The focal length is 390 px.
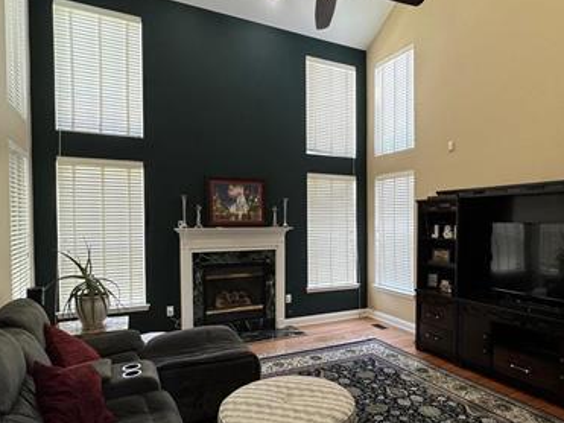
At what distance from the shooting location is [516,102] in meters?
3.75

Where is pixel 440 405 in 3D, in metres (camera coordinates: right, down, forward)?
(1.29, 1.58, 2.96)

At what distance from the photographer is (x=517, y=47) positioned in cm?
374

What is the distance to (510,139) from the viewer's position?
3.81 meters

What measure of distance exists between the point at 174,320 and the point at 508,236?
3.97 m

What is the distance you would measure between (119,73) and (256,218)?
234cm

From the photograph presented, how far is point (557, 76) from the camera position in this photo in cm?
338

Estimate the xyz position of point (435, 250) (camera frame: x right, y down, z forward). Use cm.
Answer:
(184, 47, 442)

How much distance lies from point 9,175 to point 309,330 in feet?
12.1

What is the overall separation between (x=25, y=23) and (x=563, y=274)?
562cm

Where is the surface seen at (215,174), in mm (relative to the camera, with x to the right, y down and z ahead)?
(-826, -460, 5291)

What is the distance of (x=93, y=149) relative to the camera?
4.76 metres

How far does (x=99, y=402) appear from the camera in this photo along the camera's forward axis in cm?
207

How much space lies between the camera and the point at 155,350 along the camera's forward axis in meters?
3.13

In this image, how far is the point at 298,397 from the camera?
2.20 meters

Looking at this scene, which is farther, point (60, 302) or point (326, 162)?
point (326, 162)

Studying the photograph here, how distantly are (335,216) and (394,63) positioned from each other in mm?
2365

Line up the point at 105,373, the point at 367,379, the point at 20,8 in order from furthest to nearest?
the point at 20,8, the point at 367,379, the point at 105,373

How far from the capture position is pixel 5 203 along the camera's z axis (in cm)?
333

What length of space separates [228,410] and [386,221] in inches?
161

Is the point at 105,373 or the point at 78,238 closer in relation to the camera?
the point at 105,373

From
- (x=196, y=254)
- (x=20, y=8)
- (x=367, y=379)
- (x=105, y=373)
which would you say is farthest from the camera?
(x=196, y=254)

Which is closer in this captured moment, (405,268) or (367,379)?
(367,379)
